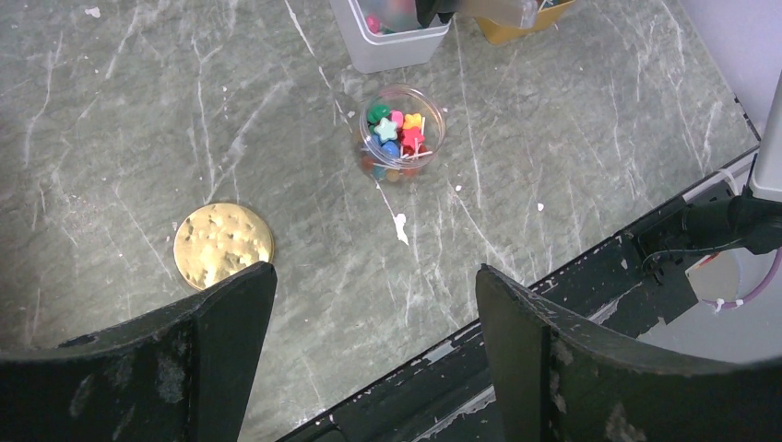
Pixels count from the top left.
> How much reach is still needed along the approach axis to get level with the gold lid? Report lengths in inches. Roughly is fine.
5in
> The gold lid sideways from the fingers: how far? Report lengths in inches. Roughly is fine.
Left: 6in
